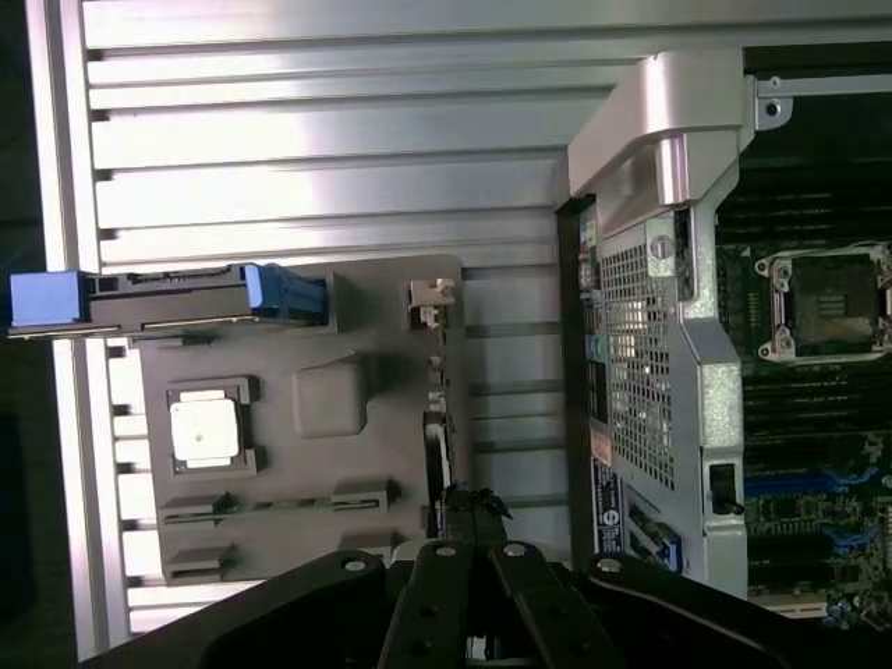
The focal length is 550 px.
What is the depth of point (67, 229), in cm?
36.9
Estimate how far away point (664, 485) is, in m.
0.247
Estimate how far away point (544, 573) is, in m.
0.099
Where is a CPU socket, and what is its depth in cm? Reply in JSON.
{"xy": [831, 293], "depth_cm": 35.8}
